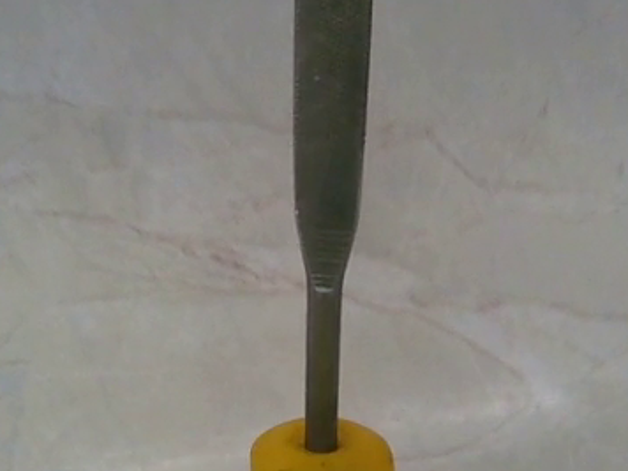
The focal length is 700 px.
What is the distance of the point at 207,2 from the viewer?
14.0 centimetres

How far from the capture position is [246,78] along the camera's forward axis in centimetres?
14.1

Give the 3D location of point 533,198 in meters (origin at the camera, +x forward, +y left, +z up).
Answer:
(0.142, -0.045, 0.007)

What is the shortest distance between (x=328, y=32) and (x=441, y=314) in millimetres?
87

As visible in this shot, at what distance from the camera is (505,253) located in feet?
0.471

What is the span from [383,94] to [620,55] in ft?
0.153

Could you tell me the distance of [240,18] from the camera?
140 mm

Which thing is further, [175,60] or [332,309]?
[175,60]

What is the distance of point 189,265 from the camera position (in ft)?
0.482

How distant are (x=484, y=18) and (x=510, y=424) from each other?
0.277 feet

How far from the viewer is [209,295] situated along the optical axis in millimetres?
148

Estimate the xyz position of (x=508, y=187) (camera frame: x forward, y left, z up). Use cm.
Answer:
(14.2, -4.0, 1.0)

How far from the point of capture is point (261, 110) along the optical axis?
142mm

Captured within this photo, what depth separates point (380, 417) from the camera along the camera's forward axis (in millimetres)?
150

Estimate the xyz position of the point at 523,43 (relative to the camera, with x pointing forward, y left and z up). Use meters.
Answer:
(0.138, -0.041, 0.038)

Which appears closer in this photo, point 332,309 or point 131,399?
point 332,309

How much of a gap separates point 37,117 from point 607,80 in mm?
115

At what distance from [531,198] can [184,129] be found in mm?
72

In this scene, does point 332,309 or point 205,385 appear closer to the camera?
point 332,309

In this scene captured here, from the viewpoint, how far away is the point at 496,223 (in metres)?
0.143

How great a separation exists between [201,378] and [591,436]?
8.6 cm
